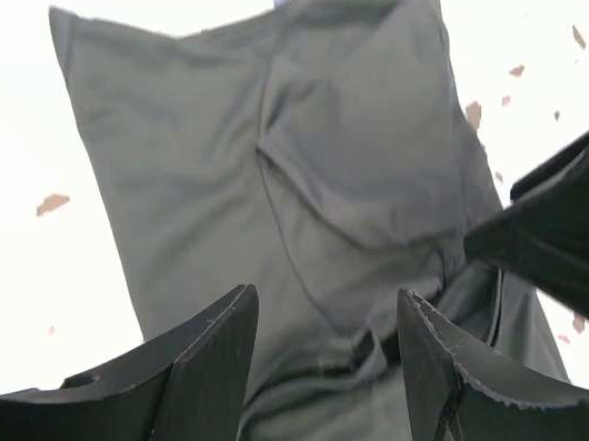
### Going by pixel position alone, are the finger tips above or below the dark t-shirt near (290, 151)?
In the image, the finger tips are below the dark t-shirt near (290, 151).

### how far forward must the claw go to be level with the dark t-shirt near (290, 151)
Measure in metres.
Approx. 0.13 m.

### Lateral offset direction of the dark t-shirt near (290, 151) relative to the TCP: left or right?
The dark t-shirt near (290, 151)? left.

